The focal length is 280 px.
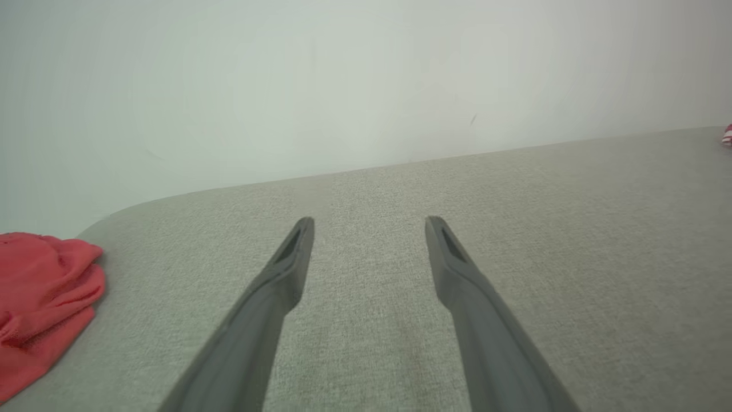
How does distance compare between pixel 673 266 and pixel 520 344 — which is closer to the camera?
pixel 520 344

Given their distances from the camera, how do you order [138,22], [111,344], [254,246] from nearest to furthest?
[111,344] → [254,246] → [138,22]

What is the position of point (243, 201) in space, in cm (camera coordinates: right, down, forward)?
(-14.4, -1.9, 32.6)

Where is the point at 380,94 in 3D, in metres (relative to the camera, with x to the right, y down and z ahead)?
(0.024, -0.207, 0.470)

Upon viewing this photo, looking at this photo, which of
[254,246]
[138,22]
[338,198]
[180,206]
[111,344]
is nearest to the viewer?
[111,344]

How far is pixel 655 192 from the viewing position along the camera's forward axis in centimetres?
25.0

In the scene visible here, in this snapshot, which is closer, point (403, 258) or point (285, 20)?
point (403, 258)

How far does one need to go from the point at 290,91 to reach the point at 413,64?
20.5 cm

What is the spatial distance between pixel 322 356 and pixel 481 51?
50.7 cm

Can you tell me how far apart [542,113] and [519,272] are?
18.11 inches

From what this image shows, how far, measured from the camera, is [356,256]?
219mm

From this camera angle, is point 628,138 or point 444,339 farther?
point 628,138

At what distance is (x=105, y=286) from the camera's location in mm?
229

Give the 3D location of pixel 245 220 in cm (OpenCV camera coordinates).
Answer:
(-12.3, 0.3, 28.6)

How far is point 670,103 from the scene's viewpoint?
528 mm

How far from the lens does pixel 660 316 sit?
155 mm

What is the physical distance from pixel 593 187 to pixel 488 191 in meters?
0.101

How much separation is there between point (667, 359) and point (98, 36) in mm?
695

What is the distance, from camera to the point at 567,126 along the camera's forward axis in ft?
1.754

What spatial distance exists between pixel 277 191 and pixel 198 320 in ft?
0.595

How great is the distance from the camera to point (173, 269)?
0.766 feet

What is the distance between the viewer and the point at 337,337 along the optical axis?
16.6 centimetres

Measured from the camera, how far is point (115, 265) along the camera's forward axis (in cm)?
25.3
